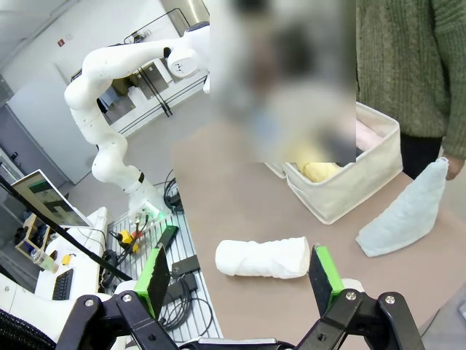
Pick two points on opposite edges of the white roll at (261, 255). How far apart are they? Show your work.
Actual size ~ 7.4 cm
Opposite edges: (261, 243), (263, 276)
Size in pixels = sqrt((263 - 261)**2 + (276 - 243)**2) = 33 px
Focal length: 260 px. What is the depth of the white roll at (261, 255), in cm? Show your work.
Distance from the camera = focal length * actual size / size in pixels = 260 * 7.4 / 33 = 58.3 cm
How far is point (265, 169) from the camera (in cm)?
86.1
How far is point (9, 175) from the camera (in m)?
2.817
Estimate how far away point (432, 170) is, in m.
0.360
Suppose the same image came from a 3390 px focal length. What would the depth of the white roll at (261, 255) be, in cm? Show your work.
Distance from the camera = focal length * actual size / size in pixels = 3390 * 7.4 / 33 = 760.2 cm
